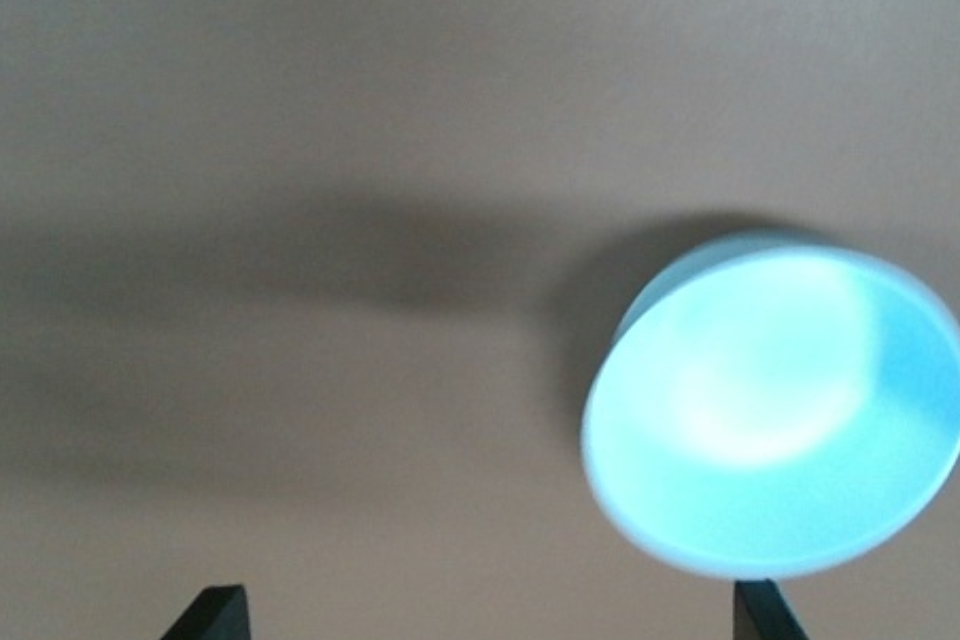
left or right to line up w/ the blue bowl seen at (782, 415)?
A) right
B) left
A) right
Along the line the hand is pointing, how far ahead of the fingertips does the blue bowl seen at (782, 415) lie?
A) 5.2 in
B) 8.1 in
A) 5.2 in
